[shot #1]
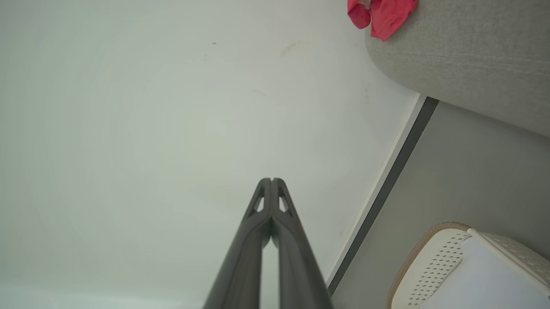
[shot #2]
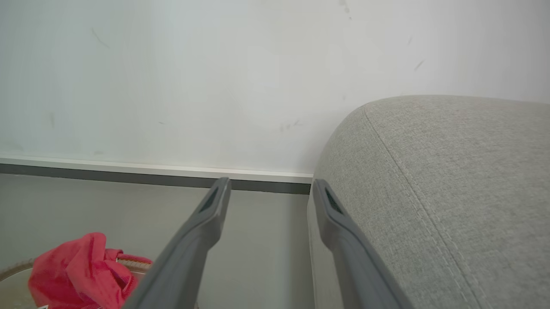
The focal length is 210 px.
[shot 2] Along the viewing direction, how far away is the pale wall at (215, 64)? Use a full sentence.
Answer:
The depth of the pale wall at (215, 64) is 38.9 cm.
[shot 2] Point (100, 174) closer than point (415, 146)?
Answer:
no
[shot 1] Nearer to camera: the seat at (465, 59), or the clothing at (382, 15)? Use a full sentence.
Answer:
Comparing how far the seat at (465, 59) and the clothing at (382, 15) are from the camera, the nearer is the seat.
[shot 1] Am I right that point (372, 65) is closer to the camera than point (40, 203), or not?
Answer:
yes
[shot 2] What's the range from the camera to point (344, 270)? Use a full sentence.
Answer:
Measured from the camera, point (344, 270) is 6.8 cm away.
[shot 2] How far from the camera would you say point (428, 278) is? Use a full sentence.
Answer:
The distance between the camera and point (428, 278) comes out to 11.8 cm.
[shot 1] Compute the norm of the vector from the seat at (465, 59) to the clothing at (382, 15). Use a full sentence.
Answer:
The distance from the seat at (465, 59) to the clothing at (382, 15) is 11.6 cm.
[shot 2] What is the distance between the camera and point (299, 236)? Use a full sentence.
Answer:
Measured from the camera, point (299, 236) is 49.4 cm away.
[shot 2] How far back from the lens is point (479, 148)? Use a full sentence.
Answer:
The distance between the camera and point (479, 148) comes out to 16.2 cm.
